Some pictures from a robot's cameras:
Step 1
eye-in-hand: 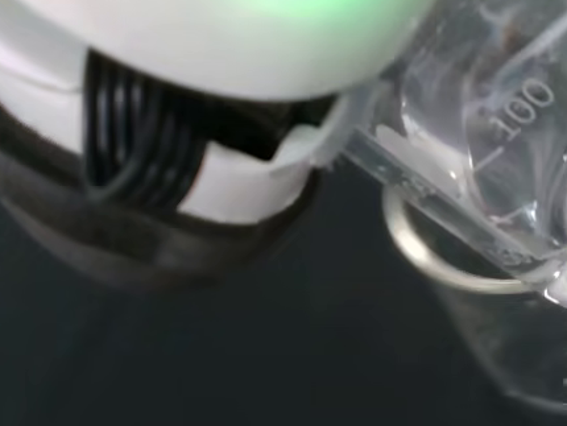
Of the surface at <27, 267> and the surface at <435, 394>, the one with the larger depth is the surface at <27, 267>.
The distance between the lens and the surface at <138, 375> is 35 cm.
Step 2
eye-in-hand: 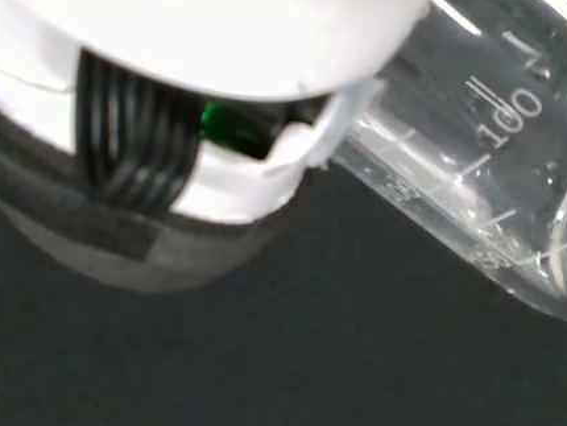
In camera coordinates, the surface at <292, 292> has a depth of 25 cm.
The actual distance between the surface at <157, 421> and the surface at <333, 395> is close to 5 cm.
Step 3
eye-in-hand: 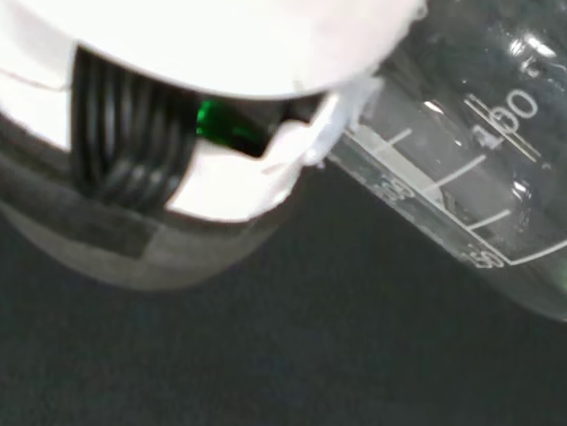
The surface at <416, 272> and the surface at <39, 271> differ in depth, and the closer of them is the surface at <39, 271>.
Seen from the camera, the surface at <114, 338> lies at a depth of 25 cm.
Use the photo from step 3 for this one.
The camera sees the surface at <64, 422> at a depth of 25 cm.
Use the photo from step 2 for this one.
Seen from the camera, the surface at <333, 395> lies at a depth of 25 cm.
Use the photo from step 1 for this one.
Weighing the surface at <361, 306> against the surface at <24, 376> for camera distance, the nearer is the surface at <361, 306>.
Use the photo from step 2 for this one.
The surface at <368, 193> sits 26 cm from the camera.
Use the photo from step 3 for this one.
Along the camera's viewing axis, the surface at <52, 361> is 25 cm out.
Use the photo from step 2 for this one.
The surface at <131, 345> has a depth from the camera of 24 cm.
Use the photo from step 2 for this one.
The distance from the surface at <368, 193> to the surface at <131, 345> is 9 cm.
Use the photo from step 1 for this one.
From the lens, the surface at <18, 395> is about 37 cm away.
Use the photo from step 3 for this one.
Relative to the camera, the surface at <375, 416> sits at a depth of 29 cm.
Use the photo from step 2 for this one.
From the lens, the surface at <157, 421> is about 24 cm away.
